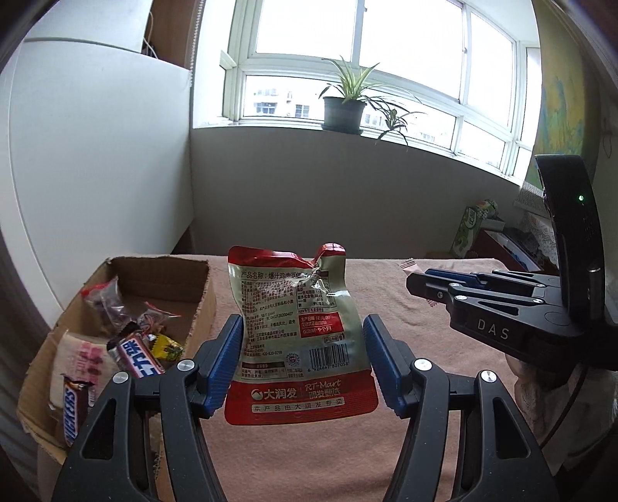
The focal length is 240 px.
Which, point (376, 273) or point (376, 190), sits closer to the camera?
point (376, 273)

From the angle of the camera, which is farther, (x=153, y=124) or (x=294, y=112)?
(x=294, y=112)

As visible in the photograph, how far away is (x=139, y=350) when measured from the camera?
0.445ft

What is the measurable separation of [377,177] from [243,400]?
816mm

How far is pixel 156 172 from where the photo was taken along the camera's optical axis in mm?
465

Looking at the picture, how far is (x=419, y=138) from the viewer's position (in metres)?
1.438

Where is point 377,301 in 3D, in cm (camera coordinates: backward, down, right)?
(-32.7, 6.4, 10.4)

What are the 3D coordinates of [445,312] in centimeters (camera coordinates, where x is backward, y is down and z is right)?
(-31.2, 8.6, 21.6)

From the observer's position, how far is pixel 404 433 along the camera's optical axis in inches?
6.44

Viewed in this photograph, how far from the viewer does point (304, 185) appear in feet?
2.533

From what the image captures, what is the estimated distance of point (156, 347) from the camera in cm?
19.2

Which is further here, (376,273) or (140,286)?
(376,273)

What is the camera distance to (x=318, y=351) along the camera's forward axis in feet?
0.349

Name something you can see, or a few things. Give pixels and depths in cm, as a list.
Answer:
- open cardboard box [200, 309]: 19.9 cm
- pink tablecloth [309, 455]: 14.8 cm

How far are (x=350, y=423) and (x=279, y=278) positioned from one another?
15.8 cm

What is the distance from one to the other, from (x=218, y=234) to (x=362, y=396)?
82.9cm

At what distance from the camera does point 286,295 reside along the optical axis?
0.123 metres

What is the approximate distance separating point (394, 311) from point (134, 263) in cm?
36.2
